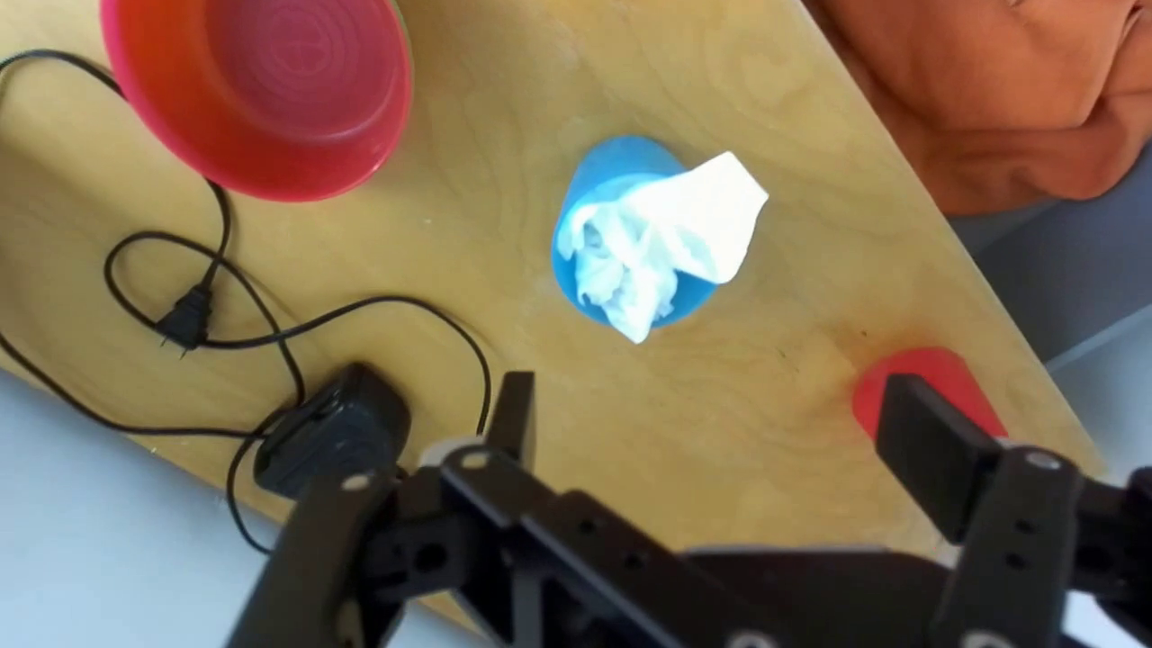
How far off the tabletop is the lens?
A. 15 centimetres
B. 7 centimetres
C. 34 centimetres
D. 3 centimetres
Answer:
C.
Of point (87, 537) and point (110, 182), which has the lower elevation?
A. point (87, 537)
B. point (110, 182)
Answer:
B.
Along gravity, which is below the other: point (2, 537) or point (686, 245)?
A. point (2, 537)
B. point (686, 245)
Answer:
A.
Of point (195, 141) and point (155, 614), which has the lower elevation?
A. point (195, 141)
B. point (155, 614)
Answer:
A.
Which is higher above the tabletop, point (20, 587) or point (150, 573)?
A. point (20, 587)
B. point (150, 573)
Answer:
A.
